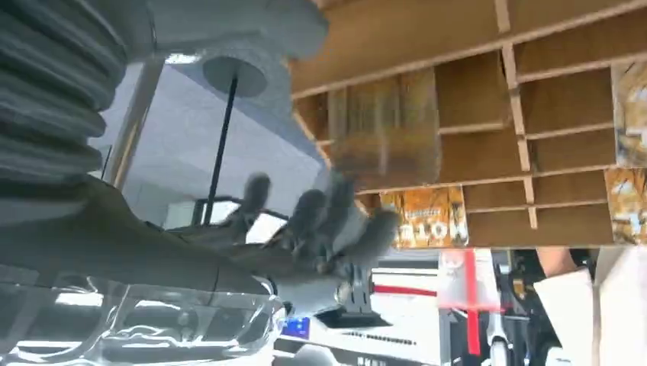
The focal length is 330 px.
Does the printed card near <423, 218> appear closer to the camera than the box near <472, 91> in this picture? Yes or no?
no
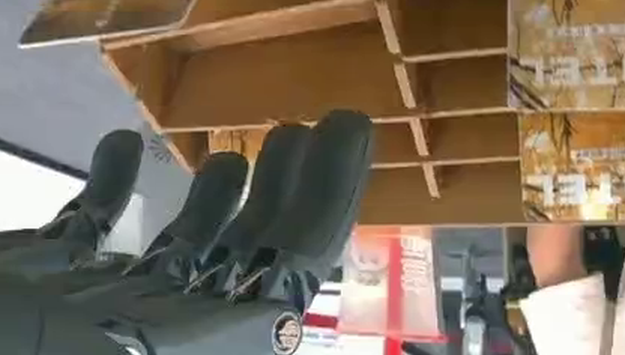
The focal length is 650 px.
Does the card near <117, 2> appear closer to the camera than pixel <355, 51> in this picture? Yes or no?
yes
